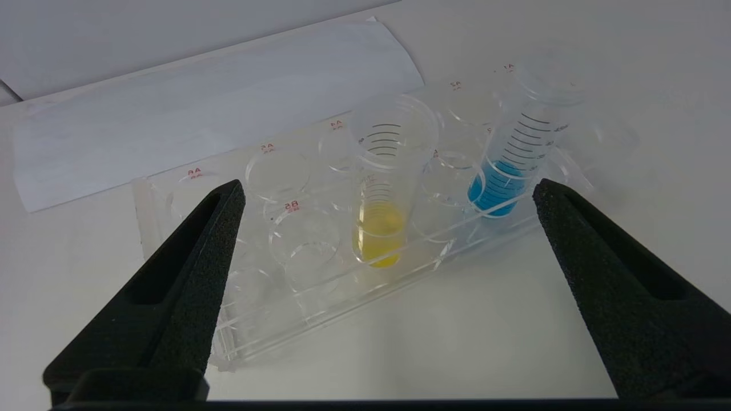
> closer to camera: the spot at (227, 133) or the spot at (513, 312)?
The spot at (513, 312)
> closer to camera: the spot at (675, 307) or the spot at (575, 100)?
The spot at (675, 307)
> closer to camera: the spot at (181, 384) or the spot at (617, 376)?
The spot at (181, 384)
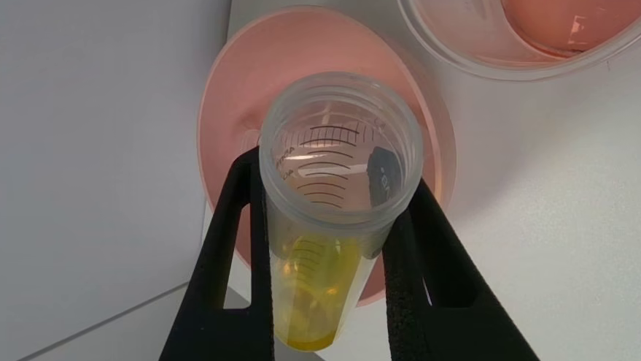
> closer to camera: the spot at (43, 336) or the spot at (622, 2)?
The spot at (622, 2)
> closer to camera: the spot at (80, 305) or the spot at (14, 74)?
The spot at (14, 74)
> closer to camera: the spot at (364, 104) or the spot at (162, 59)?
The spot at (364, 104)
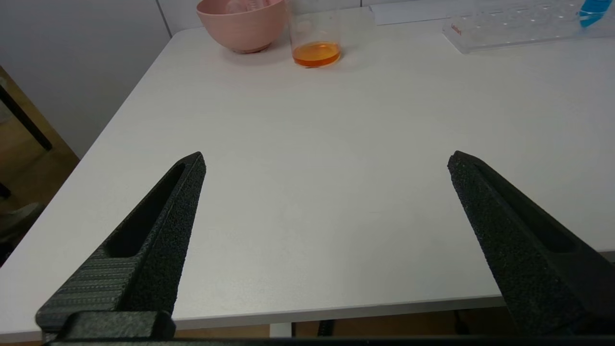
> closer to camera: the spot at (211, 121) or the spot at (568, 313)?
The spot at (568, 313)
> closer to camera: the spot at (236, 112) or the spot at (189, 279)?
The spot at (189, 279)
> closer to camera: the spot at (600, 110) or the spot at (140, 306)?
The spot at (140, 306)
